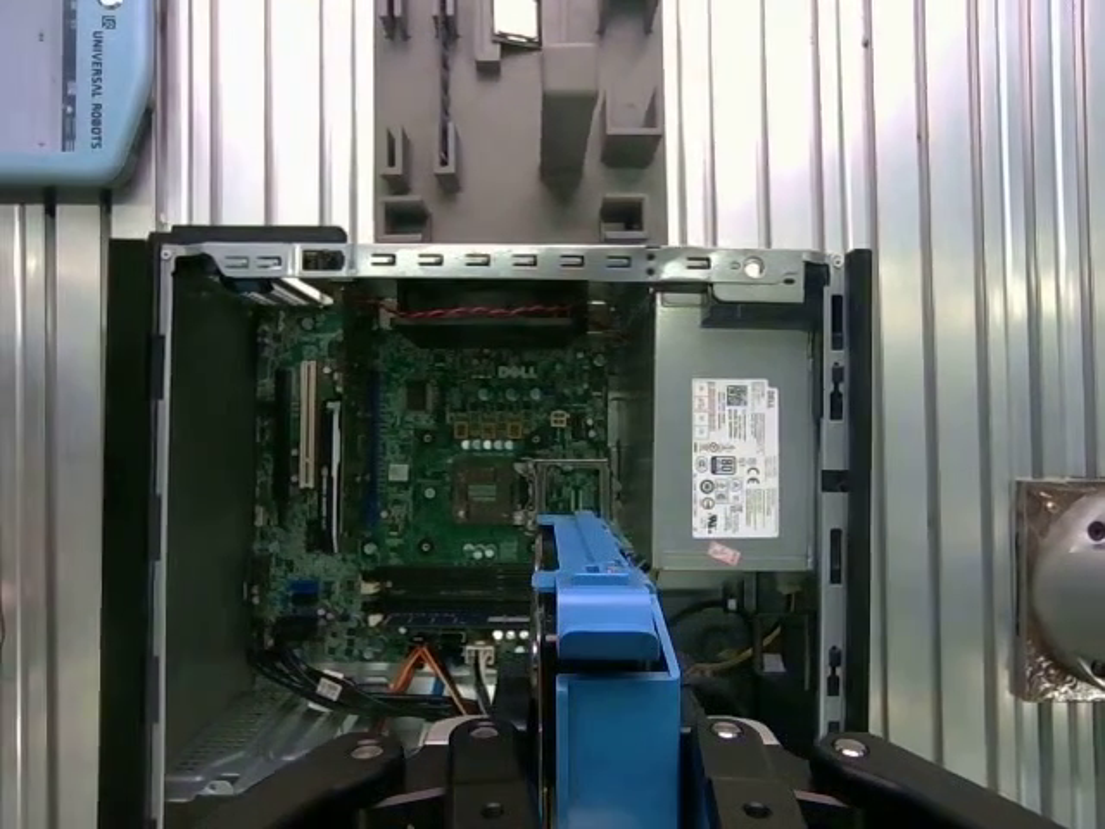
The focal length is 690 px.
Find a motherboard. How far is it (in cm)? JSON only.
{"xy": [411, 461], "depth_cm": 47.1}
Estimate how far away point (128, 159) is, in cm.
46.9
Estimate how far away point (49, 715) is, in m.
0.485
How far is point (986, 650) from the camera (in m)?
0.497
